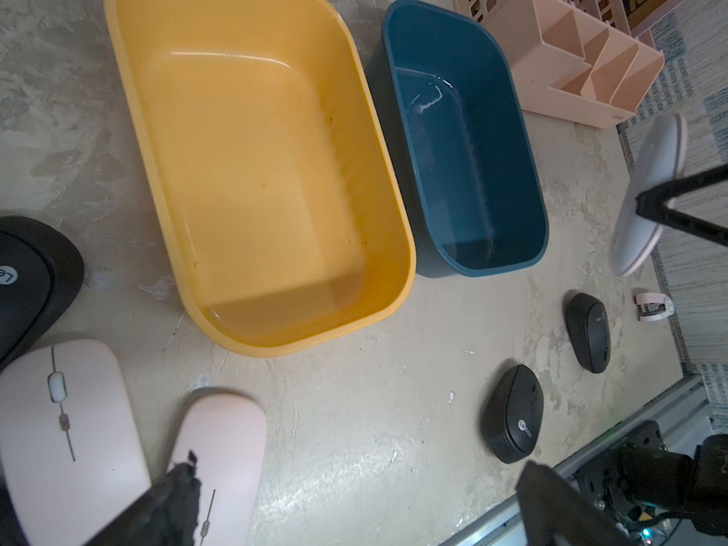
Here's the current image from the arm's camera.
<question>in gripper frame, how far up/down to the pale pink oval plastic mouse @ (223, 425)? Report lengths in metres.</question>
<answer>0.087 metres down</answer>
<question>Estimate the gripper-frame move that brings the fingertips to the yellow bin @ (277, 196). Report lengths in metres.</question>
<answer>0.074 metres left, 0.028 metres up and 0.217 metres forward</answer>
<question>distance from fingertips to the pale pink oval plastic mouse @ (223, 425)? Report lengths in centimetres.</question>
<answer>16.2 centimetres</answer>
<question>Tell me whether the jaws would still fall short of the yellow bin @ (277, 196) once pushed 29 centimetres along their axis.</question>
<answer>no</answer>
